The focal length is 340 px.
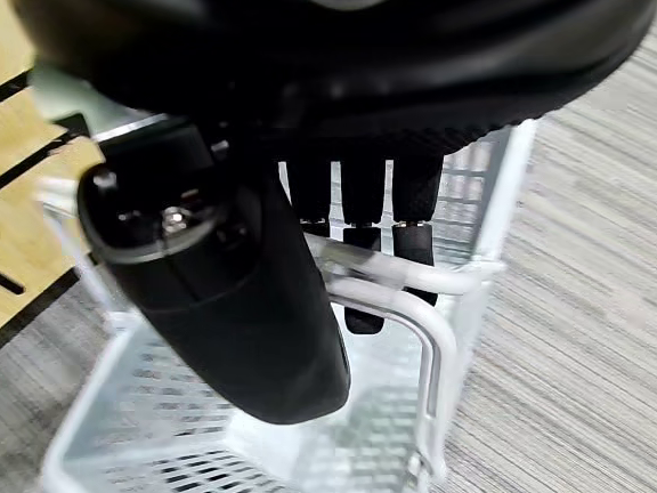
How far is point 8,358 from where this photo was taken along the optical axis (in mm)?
609

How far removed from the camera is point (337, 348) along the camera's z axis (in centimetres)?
8.3

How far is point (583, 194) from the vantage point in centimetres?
90.0

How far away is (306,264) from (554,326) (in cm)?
79.7

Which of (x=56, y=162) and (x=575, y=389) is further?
(x=575, y=389)

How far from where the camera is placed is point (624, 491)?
0.53m

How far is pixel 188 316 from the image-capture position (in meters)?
0.06

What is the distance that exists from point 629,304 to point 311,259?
37.05 inches

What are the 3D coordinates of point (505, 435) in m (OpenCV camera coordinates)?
(0.311, 0.331, 0.576)

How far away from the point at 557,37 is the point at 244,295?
6.3 centimetres

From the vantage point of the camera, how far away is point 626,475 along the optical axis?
546mm

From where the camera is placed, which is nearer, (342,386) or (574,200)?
(342,386)

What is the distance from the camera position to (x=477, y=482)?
0.54 meters

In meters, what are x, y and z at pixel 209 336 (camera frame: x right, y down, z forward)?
(-0.023, 0.017, 0.066)

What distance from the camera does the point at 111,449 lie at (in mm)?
256

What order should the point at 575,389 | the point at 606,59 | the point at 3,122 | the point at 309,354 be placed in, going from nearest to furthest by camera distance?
the point at 606,59 < the point at 309,354 < the point at 3,122 < the point at 575,389

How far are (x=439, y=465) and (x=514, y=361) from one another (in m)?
0.56

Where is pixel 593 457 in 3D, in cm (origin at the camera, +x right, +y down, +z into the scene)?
(46.0, 36.5, 56.2)

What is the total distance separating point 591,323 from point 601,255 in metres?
0.20

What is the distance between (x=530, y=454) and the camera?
0.56m

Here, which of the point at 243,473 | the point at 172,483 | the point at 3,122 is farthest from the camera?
the point at 3,122

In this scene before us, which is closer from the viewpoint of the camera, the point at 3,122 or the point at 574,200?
the point at 3,122

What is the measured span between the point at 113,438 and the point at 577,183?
1.11 meters
